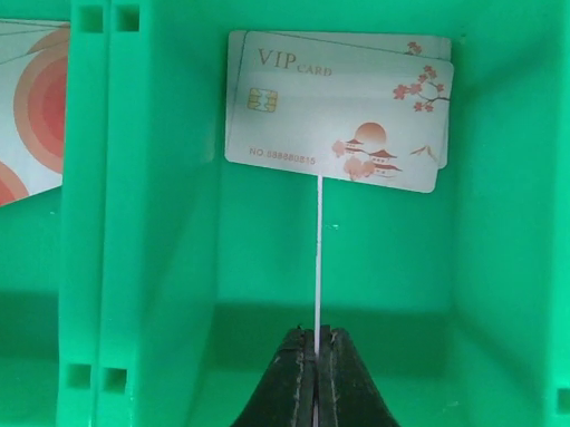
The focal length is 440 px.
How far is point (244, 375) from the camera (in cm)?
18.1
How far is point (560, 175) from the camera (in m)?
0.106
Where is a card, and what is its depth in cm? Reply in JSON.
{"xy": [346, 112], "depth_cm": 17.7}
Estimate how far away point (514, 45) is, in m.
0.130
